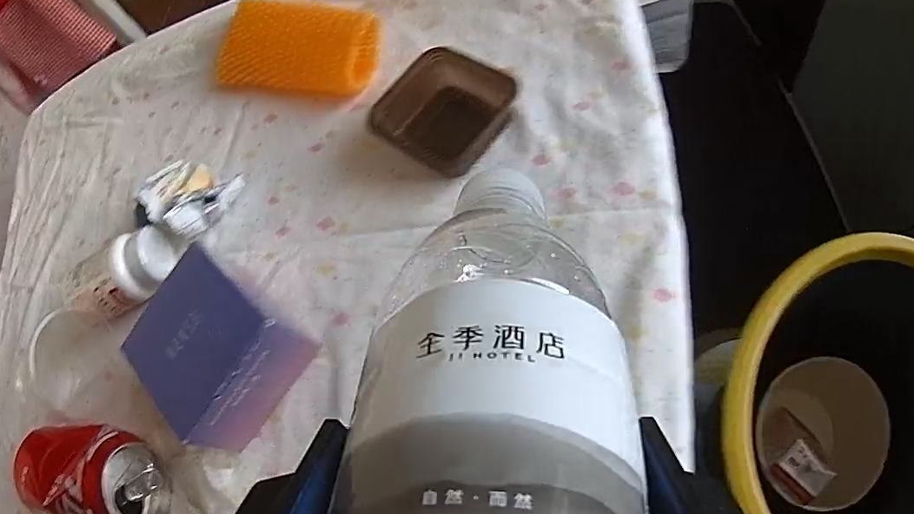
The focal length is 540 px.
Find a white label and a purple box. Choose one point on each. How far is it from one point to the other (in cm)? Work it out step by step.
White label: pixel (490, 345), depth: about 10.1 cm
Purple box: pixel (215, 361), depth: about 22.5 cm
Difference in the image plane: about 12.9 cm
Depth difference = 22.5 - 10.1 = 12.4 cm
Total distance = sqrt(difference in the image plane^2 + depth difference^2) = sqrt(12.9^2 + 12.4^2) = 17.9 cm
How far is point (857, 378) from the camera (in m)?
0.372
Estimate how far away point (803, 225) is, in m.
0.892
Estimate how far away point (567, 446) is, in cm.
8.9
